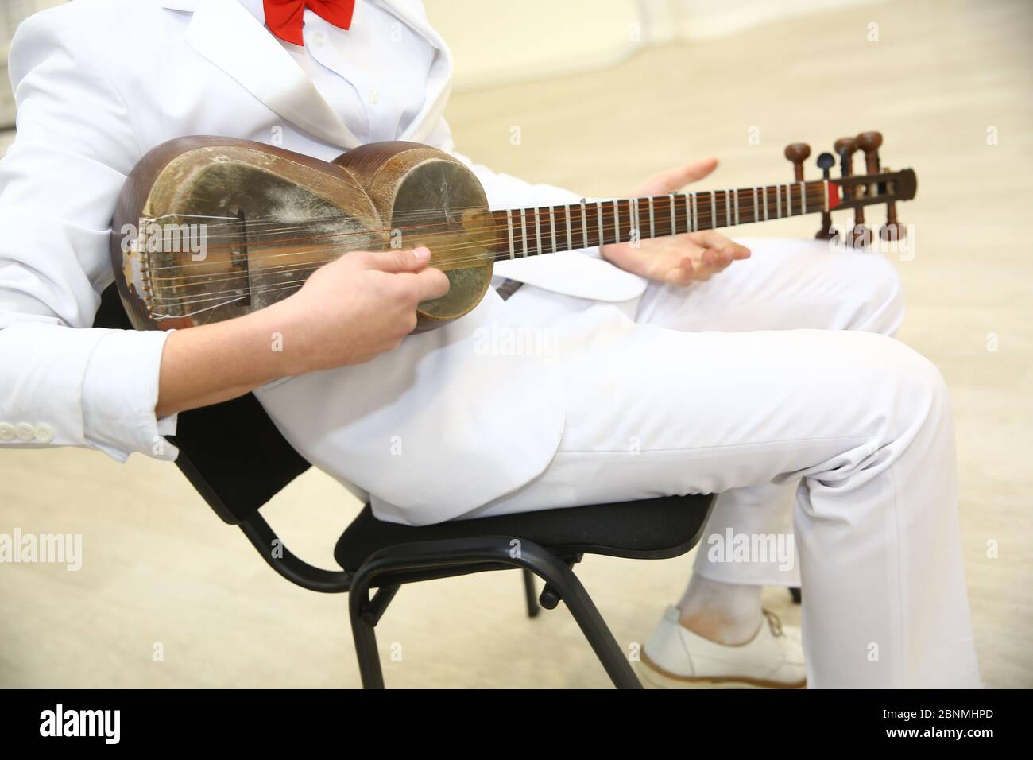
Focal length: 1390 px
Not the length, the width: how wide is the white trousers?
(A) 0.2 feet
(B) 2.6 feet
(C) 0.5 feet
(D) 1.2 feet
(D)

Judging by the image, how wide do you think the tar string instrument is?
(A) 0.3 feet
(B) 0.2 feet
(C) 0.6 feet
(C)

Does the white trousers or the white shoe sit farther from the camera?
(A) the white trousers
(B) the white shoe
(B)

